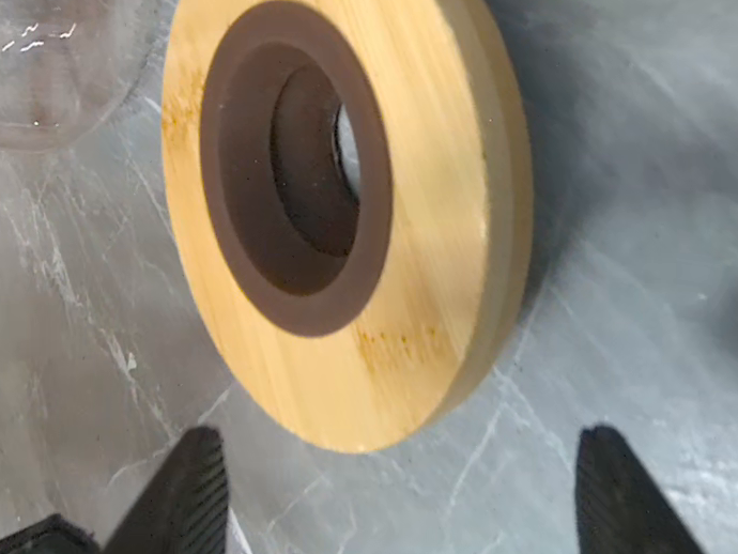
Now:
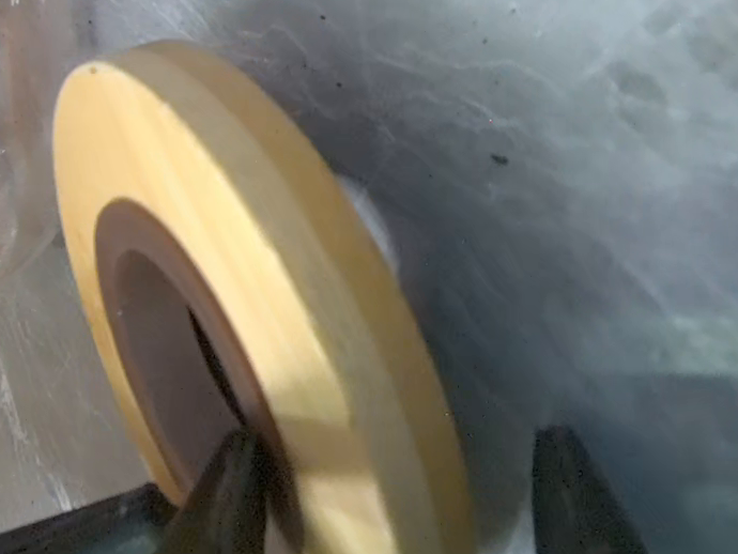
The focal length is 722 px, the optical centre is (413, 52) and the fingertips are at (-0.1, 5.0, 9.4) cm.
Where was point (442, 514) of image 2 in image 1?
[515, 246]
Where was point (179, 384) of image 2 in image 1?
[254, 192]
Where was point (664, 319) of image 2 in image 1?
[670, 104]
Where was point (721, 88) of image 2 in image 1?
out of view
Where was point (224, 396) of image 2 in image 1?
[284, 200]
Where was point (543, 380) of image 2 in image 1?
[568, 166]
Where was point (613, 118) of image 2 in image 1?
out of view
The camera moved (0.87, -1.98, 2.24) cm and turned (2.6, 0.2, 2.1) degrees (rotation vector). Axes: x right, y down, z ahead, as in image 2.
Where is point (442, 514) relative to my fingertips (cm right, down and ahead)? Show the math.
In image 1: (515, 246)
Lens distortion: small
Without the rotation = (515, 246) rotated by (-2.6, -0.2, -2.1) degrees = (522, 278)
Parallax in y = 278 - 514 = -236 px
Pixels from centre = 278 - 52 = 226 px
Depth = (focal length * move down - pixels from centre * move ahead) / parallax = (722 * (-1.98) - 226 * 2.24) / (-236) = (-1429.56 - 506.24) / (-236) = -1935.8 / (-236) = 8.2 cm
Right of the camera ~ 0.3 cm
Down from the camera ~ 4.9 cm
Offset = (right, down, depth) - fingertips = (0.3, 4.9, 8.2) - (-0.1, 5.0, 9.4) = (0.4, -0.1, -1.2) cm
Between the fingers? yes
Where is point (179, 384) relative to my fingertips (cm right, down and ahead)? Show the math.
In image 1: (254, 192)
Lens distortion: small
Without the rotation = (254, 192) rotated by (-2.6, -0.2, -2.1) degrees = (256, 232)
Parallax in y = 232 - 384 = -152 px
Pixels from centre = 232 - 52 = 180 px
Depth = (focal length * move down - pixels from centre * move ahead) / parallax = (722 * (-1.98) - 180 * 2.24) / (-152) = (-1429.56 - 403.2) / (-152) = -1832.76 / (-152) = 12.1 cm
Right of the camera ~ -3.9 cm
Down from the camera ~ 5.2 cm
Offset = (right, down, depth) - fingertips = (-3.9, 5.2, 12.1) - (-0.1, 5.0, 9.4) = (-3.8, 0.2, 2.7) cm
Between the fingers? no
